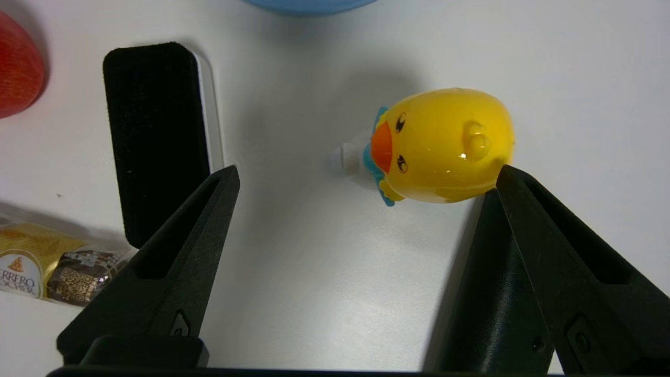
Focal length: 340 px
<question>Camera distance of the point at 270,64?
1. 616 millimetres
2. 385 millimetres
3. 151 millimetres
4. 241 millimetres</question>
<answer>4</answer>
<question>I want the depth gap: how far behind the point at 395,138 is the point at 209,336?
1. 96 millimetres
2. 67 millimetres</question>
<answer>1</answer>
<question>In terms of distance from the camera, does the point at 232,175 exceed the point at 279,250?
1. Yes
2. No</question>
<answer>2</answer>
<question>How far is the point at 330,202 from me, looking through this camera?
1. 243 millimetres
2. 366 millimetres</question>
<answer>1</answer>
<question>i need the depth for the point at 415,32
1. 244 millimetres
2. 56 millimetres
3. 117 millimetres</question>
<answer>1</answer>
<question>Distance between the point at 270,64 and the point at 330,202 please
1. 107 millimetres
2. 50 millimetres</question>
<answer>1</answer>
